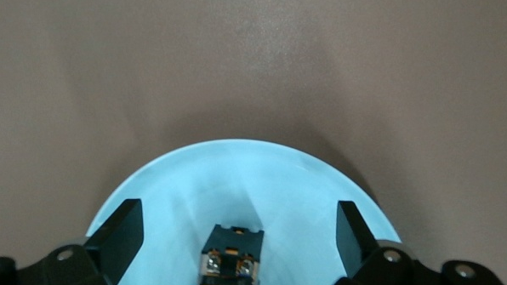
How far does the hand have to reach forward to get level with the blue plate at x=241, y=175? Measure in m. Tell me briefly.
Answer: 0.024 meters more.
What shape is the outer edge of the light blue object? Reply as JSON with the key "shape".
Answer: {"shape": "round"}
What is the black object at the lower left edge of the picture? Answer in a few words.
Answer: A gripper finger
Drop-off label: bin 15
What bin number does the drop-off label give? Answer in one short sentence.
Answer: The label gives bin 15.
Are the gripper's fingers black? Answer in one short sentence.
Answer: Yes, the gripper's fingers are black.
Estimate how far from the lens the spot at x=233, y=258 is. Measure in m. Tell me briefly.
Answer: About 0.163 meters from the camera.
